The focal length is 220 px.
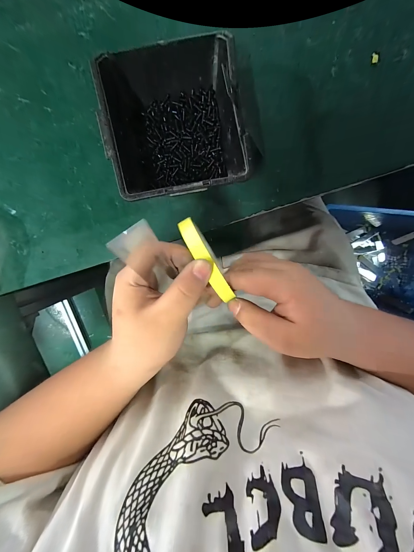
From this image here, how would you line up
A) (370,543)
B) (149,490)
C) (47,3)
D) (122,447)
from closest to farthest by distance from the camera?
1. (370,543)
2. (149,490)
3. (122,447)
4. (47,3)

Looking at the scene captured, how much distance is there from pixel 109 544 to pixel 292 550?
10.7 centimetres

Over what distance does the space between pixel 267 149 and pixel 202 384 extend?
26.3 centimetres

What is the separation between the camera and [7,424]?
0.211 meters

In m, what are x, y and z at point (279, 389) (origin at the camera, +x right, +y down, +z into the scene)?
(0.066, 0.104, 0.202)

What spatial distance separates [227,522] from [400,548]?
8.9 centimetres

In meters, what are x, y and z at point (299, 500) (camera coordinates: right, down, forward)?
(0.055, 0.134, 0.131)

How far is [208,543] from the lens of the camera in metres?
0.127

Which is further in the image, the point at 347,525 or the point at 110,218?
the point at 110,218

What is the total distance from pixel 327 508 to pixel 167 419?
0.125 metres

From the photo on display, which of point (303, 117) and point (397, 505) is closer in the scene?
point (397, 505)

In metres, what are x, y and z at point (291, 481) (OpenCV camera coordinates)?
(0.054, 0.131, 0.139)

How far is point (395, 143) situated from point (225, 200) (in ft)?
0.695

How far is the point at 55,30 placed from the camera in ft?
0.741

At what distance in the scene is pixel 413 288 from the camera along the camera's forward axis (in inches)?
37.41

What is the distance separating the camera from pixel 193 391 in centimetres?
21.4

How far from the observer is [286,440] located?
6.49 inches

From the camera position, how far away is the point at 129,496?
15.1 centimetres

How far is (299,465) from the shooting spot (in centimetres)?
14.6

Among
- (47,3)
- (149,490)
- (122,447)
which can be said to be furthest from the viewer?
(47,3)

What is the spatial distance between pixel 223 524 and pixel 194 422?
61 millimetres

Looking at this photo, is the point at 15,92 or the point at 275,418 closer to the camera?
the point at 275,418

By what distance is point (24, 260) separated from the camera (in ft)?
0.848
